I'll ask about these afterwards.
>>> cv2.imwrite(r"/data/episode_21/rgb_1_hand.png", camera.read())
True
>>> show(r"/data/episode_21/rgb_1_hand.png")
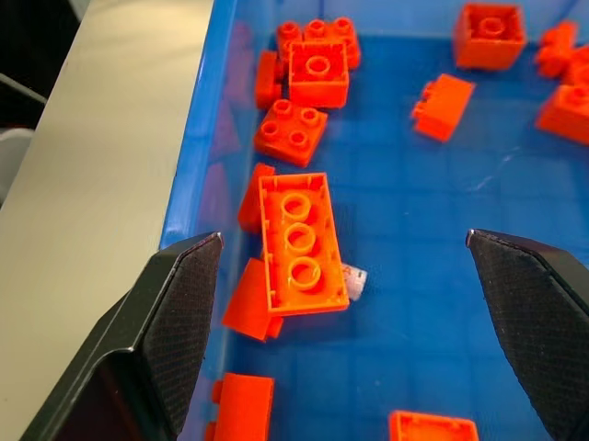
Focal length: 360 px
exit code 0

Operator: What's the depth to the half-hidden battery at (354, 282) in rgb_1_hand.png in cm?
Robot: 16.1
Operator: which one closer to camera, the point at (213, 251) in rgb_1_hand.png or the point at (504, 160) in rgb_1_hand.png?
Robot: point at (213, 251) in rgb_1_hand.png
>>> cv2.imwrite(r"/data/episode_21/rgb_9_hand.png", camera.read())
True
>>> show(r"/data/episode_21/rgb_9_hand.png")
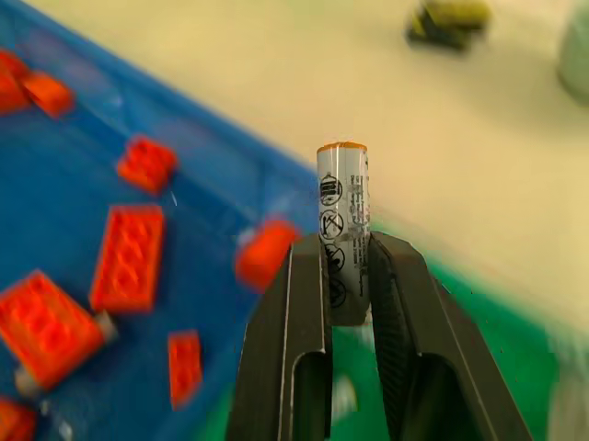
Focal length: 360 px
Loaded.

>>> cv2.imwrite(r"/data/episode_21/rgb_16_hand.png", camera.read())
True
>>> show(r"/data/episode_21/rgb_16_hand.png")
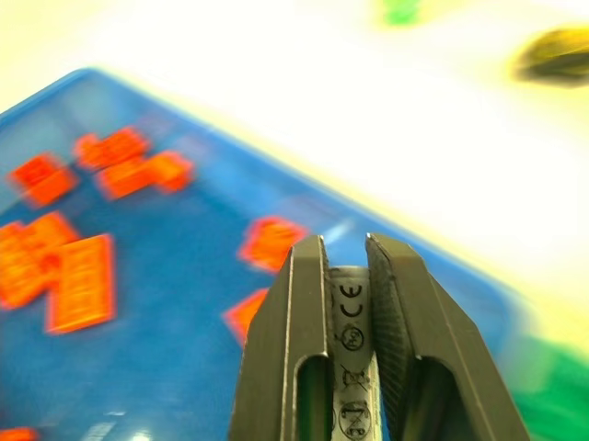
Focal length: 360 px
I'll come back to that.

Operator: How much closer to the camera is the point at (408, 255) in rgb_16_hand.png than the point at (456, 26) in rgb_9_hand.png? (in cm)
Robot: 30.6
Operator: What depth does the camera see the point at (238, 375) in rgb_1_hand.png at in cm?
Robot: 14.0
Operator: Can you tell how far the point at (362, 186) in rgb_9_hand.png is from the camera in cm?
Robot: 9.4
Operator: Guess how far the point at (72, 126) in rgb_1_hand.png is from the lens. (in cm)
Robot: 22.5
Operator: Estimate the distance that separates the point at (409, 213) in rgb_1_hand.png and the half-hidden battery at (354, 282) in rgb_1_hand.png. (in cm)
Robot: 4.8
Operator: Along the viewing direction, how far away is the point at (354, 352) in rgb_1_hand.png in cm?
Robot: 15.4
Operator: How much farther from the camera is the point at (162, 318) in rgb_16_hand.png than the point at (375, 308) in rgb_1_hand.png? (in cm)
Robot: 6.4
